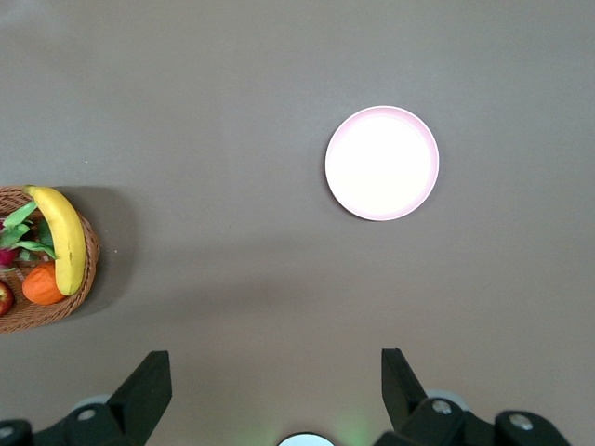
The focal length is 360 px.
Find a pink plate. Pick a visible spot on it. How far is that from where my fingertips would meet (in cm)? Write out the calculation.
Where the fingertips would meet: at (276, 355), depth ≈ 16.4 cm
Pink plate: at (382, 163), depth ≈ 63.7 cm
Forward = object depth - fingertip depth = 63.7 - 16.4 = 47.3 cm
Right of the fingertips ≈ 15.7 cm
Down from the fingertips ≈ -16.7 cm
Straight-line distance = √(forward² + right² + down²) = √(47.3² + 15.7² + (-16.7)²) = 52.6 cm
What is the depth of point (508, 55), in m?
0.616
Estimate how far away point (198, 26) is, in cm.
61.9
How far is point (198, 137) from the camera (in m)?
0.644
